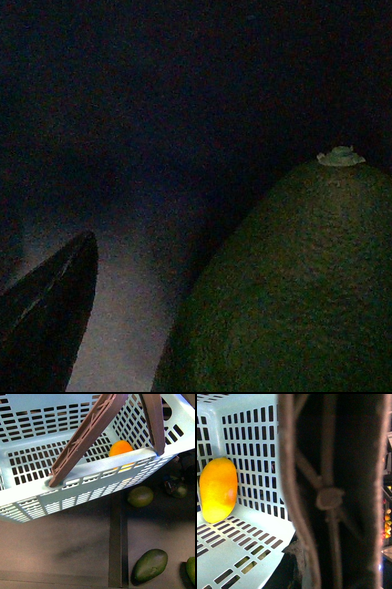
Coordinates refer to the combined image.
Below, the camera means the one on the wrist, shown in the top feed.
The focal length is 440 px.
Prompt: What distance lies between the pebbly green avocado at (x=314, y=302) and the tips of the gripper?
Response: 30 millimetres, roughly.

